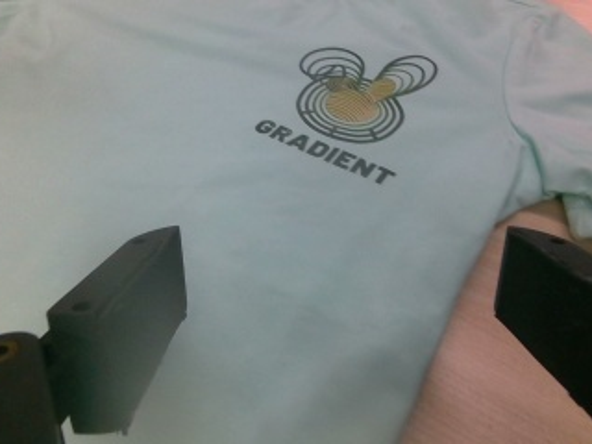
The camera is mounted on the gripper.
Q1. Distance from camera: which is greater, the logo at (357, 102) or the surface at (422, 287)?
A1. The logo at (357, 102).

Q2. What distance separates the surface at (86, 84) from the camera?
A2. 211 mm.

Q3. How far are the logo at (357, 102) and the surface at (382, 23) from each other?
A3. 69 mm.

Q4. Please report the distance between the lens and the surface at (302, 45).
A4. 224 mm.

Q5. Tell me the distance between the camera and the surface at (367, 52).
A5. 218 mm.

Q6. Please tell me the depth of the surface at (507, 409) as seen from the camera.
A6. 122 mm.

Q7. Please tell me the depth of the surface at (280, 39) as seen from the camera.
A7. 227 mm.

Q8. What distance is the surface at (382, 23) from the camera at?
A8. 234 mm.

